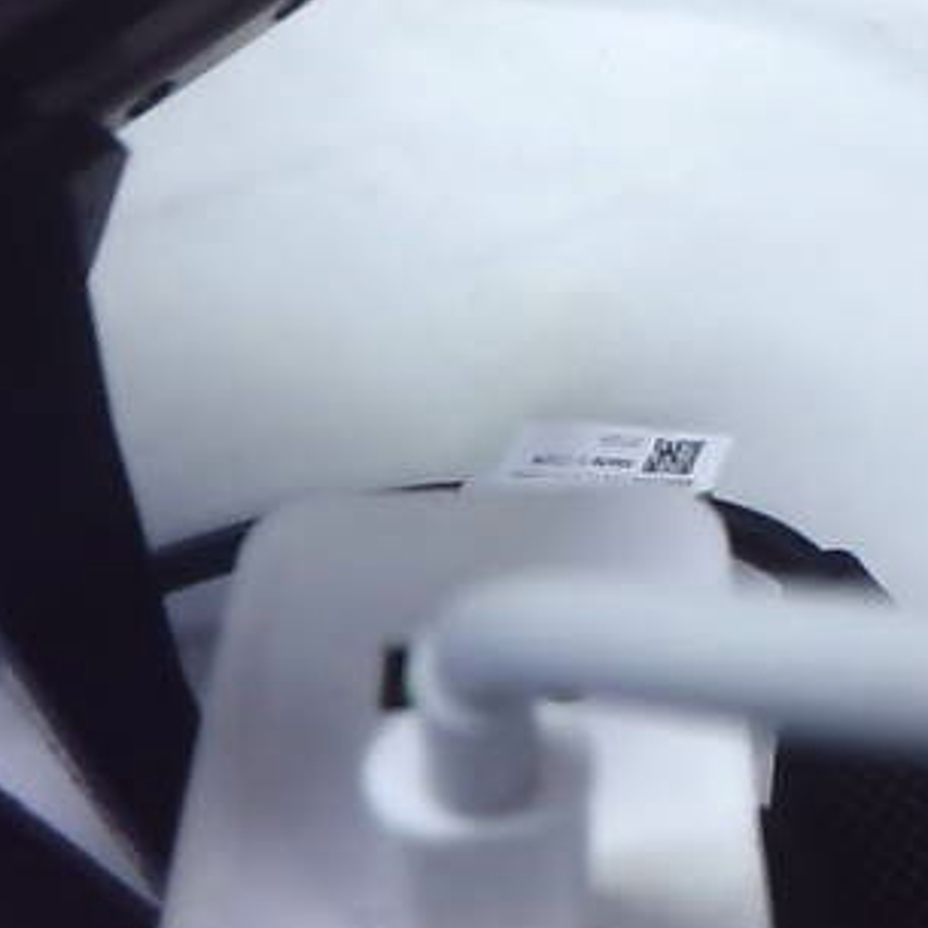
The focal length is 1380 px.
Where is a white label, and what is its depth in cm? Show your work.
Position in the image: (549, 451)
Edges: (510, 452), (723, 460)
Size in pixels = sqrt((723 - 510)**2 + (460 - 452)**2) = 213 px
Real size ~ 3.3 cm
Distance = focal length * real size / size in pixels = 1380 * 3.3 / 213 = 21.4 cm
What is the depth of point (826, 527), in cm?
20.3
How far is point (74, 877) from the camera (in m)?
0.126
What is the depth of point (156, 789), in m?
0.133
